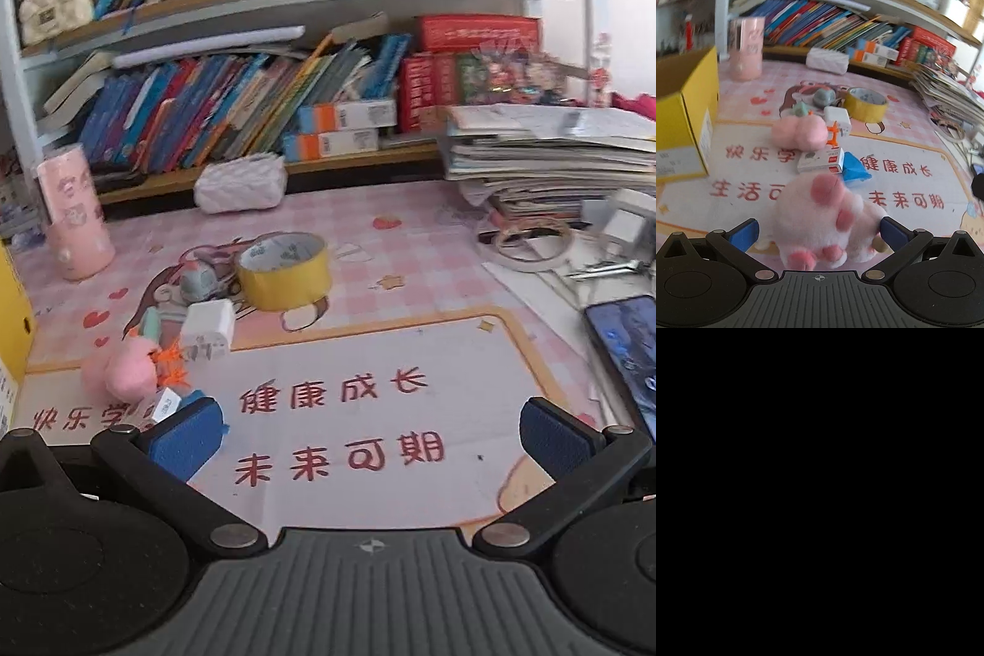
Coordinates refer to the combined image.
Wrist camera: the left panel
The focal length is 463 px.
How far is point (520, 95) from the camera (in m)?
0.663
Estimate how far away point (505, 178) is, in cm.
51.4
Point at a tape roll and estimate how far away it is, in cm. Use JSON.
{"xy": [285, 271], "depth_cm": 40.7}
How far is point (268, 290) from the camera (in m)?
0.414
